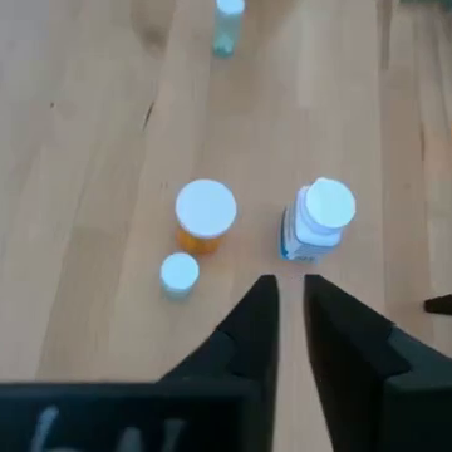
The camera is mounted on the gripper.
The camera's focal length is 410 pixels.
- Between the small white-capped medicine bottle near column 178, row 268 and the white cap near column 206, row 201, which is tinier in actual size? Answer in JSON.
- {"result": "small white-capped medicine bottle"}
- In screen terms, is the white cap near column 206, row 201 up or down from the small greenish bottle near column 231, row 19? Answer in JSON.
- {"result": "down"}
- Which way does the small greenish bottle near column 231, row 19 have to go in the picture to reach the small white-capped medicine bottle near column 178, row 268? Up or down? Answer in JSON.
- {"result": "down"}
